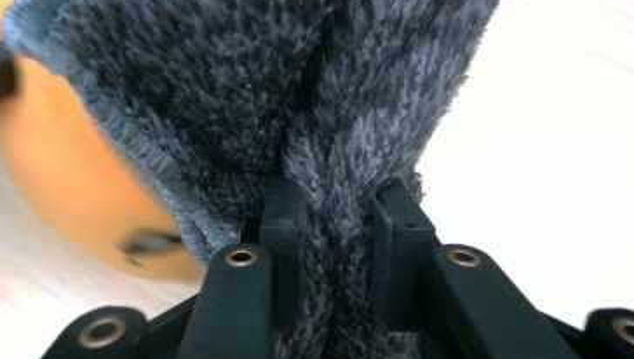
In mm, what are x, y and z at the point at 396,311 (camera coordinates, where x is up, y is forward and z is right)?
(-28, 81, 17)

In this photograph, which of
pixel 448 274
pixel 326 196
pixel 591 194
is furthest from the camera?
pixel 591 194

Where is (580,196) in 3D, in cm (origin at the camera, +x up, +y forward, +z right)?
(-1.0, 23.0, 15.5)

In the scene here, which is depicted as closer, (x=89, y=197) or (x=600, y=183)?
(x=89, y=197)

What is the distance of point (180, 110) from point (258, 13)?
0.086ft

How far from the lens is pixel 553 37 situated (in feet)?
0.918

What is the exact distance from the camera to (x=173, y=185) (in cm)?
8.7

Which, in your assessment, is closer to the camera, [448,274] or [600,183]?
[448,274]

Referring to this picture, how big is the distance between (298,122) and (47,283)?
0.183 meters

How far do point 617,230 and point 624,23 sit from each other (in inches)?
6.71

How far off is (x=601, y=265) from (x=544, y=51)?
151mm

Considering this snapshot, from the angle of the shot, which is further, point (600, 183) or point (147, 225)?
point (600, 183)

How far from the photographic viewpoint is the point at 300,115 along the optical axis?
8.7 cm

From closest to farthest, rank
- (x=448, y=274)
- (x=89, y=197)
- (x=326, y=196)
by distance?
(x=448, y=274) → (x=326, y=196) → (x=89, y=197)

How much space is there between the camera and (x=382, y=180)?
89mm

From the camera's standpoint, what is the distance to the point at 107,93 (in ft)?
0.241

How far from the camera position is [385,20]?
73mm

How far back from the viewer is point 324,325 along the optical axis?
9.1 cm

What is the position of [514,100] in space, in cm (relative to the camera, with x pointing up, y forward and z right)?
(5.2, 25.5, 13.0)

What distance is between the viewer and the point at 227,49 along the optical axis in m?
0.070

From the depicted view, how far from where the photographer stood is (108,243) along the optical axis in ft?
0.453

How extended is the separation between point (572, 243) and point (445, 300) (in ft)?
0.640
